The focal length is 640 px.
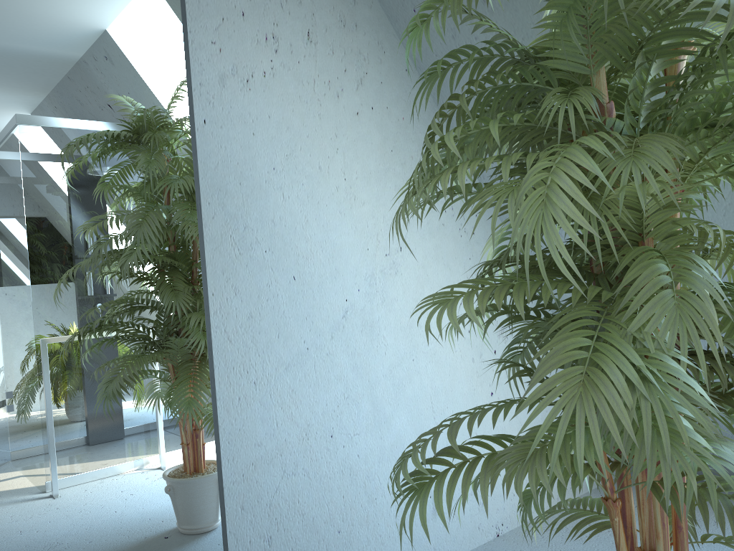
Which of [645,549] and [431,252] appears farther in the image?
[431,252]

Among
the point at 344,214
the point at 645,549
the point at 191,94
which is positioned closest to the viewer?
the point at 645,549

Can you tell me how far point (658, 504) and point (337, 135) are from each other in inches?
56.6

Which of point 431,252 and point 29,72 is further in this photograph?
point 431,252

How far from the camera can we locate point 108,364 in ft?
5.33

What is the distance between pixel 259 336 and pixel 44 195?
687 millimetres

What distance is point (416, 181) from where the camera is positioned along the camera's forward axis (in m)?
1.03

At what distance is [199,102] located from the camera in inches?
70.9

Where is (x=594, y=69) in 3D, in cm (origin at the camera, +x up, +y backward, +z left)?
(38, -118, -42)

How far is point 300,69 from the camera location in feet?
6.64

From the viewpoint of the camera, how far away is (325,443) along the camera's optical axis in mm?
2015

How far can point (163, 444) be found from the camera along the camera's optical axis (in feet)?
5.59

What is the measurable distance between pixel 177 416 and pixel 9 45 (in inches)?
39.9

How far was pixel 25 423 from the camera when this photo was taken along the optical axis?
1.50 meters

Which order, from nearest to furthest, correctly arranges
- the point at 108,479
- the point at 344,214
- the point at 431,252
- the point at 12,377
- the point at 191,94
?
the point at 12,377, the point at 108,479, the point at 191,94, the point at 344,214, the point at 431,252

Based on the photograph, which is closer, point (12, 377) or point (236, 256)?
point (12, 377)

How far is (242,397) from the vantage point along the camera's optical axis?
184 cm

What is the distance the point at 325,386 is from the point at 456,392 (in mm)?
605

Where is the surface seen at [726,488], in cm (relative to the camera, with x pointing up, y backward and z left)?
(-36, -106, -60)

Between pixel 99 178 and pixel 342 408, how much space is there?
1010mm

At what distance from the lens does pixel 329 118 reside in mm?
2086

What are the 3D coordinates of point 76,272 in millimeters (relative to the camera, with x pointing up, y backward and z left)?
(6, -1587, 726)

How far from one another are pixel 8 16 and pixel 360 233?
1149mm
